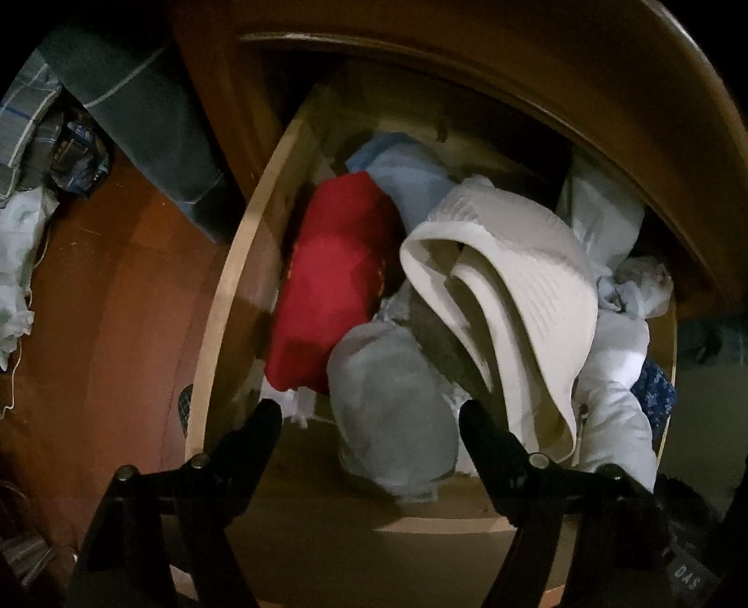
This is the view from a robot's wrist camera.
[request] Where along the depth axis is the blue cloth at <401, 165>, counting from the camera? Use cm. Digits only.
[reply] 17.2
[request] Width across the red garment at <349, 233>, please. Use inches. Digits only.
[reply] 2.0
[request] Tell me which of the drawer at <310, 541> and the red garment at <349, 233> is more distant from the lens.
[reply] red garment
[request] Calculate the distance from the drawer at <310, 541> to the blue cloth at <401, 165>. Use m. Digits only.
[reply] 0.219
